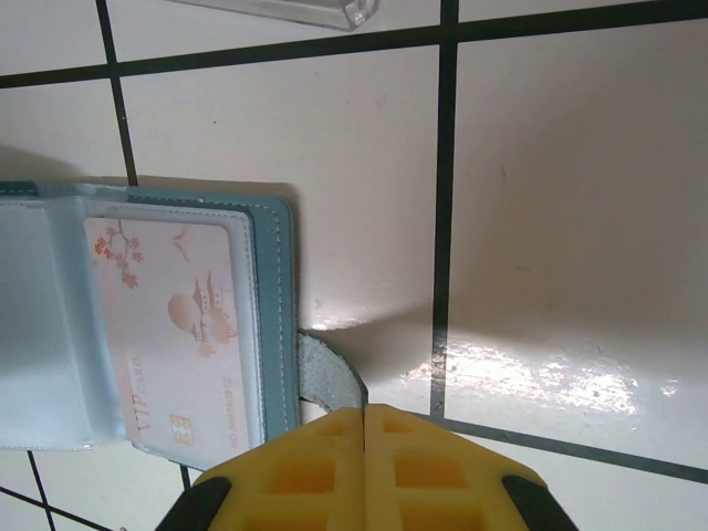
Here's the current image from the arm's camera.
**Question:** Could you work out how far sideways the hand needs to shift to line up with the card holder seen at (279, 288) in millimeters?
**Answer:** left: 23 mm

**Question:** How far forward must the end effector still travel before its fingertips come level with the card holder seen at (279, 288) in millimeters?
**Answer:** 41 mm

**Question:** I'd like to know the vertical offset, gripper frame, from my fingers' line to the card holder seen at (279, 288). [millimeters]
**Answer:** up: 12 mm

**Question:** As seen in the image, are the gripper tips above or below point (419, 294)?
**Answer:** below

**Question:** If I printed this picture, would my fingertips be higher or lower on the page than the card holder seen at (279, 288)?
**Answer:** lower

